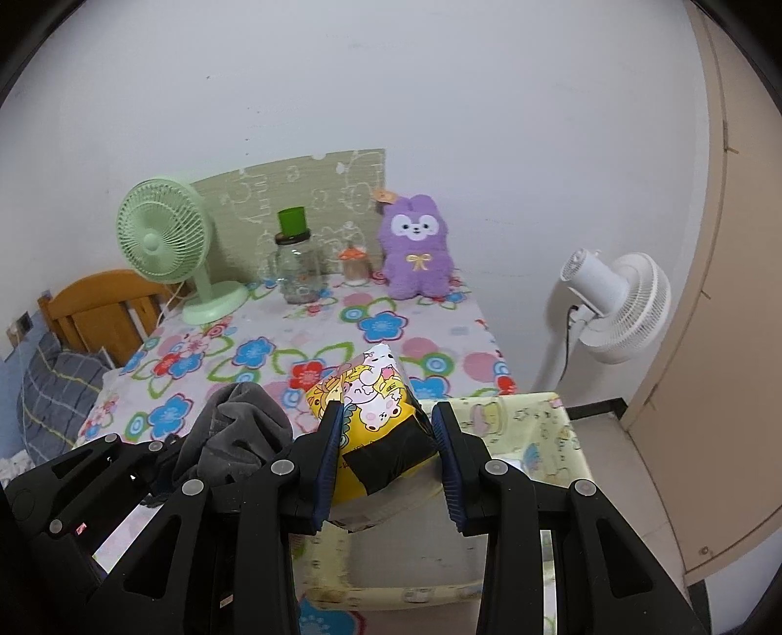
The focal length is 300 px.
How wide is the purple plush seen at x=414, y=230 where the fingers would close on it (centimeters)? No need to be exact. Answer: Maybe 12 cm.
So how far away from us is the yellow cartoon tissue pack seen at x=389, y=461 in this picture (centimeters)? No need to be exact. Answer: Maybe 9 cm.
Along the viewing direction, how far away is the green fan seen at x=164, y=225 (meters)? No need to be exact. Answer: I'd say 0.38 m.
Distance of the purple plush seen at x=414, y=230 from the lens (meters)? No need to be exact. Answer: I'd say 0.55 m.
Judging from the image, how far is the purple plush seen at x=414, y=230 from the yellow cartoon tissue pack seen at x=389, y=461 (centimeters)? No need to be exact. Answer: About 52 cm apart.
